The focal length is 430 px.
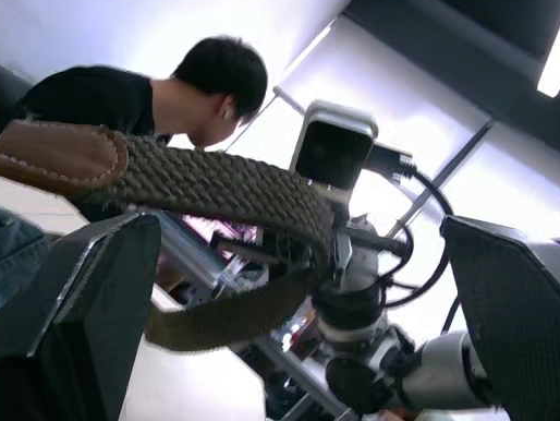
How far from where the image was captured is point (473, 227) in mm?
91

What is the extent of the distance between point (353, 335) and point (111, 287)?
14.08 inches

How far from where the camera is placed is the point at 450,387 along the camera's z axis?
1.192 ft

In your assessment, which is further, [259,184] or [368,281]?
[368,281]

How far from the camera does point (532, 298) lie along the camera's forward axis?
0.230 ft

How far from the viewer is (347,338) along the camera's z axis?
1.317 feet

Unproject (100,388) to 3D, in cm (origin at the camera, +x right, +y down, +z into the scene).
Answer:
(-2.8, 2.8, 6.4)

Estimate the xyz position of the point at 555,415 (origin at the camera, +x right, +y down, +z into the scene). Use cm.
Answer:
(4.2, 3.1, 6.6)

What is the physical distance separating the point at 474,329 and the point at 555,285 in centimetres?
2.8

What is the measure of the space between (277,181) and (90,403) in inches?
2.65

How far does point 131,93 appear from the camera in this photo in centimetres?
86.9

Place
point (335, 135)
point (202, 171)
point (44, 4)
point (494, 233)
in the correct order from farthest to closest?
point (44, 4)
point (335, 135)
point (202, 171)
point (494, 233)

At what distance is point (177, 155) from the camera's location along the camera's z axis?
0.104m

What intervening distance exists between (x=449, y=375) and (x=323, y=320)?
11.7 cm

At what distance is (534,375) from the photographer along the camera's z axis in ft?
0.230

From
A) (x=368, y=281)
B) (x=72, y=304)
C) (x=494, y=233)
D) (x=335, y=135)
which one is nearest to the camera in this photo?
(x=72, y=304)

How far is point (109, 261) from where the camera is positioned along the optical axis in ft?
0.228

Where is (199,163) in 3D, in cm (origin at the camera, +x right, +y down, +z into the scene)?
(-2.0, -1.1, 10.5)

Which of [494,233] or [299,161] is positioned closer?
[494,233]

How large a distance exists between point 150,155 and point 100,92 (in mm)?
830

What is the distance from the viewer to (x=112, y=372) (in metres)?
0.069

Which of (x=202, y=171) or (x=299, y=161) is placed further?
(x=299, y=161)

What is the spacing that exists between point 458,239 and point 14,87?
100.0 centimetres
